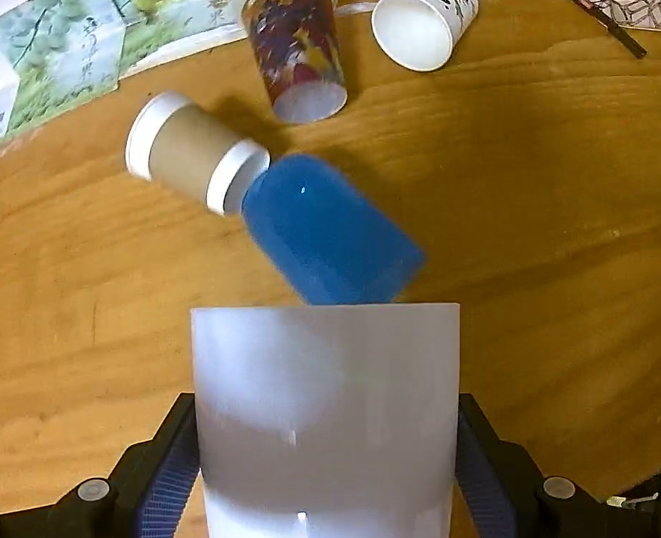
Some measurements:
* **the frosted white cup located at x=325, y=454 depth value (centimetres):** 8.3
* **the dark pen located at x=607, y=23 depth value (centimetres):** 35.3
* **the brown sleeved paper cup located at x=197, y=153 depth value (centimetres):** 26.6
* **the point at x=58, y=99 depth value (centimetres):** 38.0
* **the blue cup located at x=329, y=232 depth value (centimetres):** 23.6
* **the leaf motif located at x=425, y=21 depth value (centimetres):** 29.8
